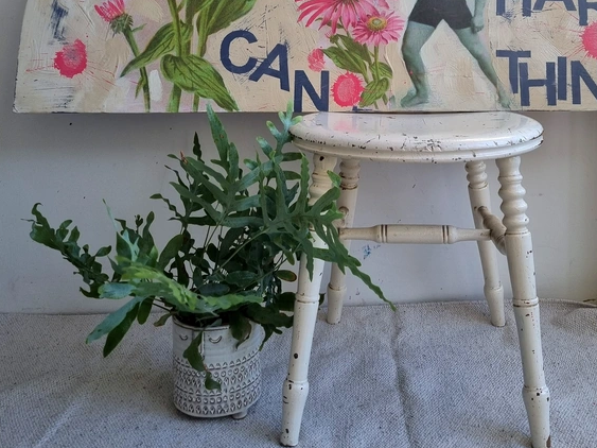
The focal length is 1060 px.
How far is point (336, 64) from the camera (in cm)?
173.2
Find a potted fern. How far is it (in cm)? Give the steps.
Pixel: (215, 265)
Edge pixels: (107, 355), (304, 157)
Apparent span = sqrt((304 - 107)^2 + (355 - 157)^2) = 279 px
Real span: about 38.9 cm
Depth = focal length * real span / apparent span = 1060 * 38.9 / 279 = 147.8 cm
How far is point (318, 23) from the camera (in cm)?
173.6
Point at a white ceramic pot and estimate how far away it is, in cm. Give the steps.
Pixel: (221, 367)
Edge pixels: (212, 416), (223, 326)
Apparent span = sqrt((223 - 212)^2 + (416 - 326)^2) = 91 px
Real span: about 12.8 cm
Depth = focal length * real span / apparent span = 1060 * 12.8 / 91 = 149.1 cm
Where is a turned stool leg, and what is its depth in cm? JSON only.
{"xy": [525, 299], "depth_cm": 144.0}
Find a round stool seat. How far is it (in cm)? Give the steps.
Pixel: (418, 135)
Edge pixels: (291, 133), (541, 137)
Apparent span = sqrt((541 - 291)^2 + (137 - 133)^2) = 250 px
Real span: about 34.1 cm
Depth = focal length * real span / apparent span = 1060 * 34.1 / 250 = 144.6 cm
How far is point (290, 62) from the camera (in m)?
1.730
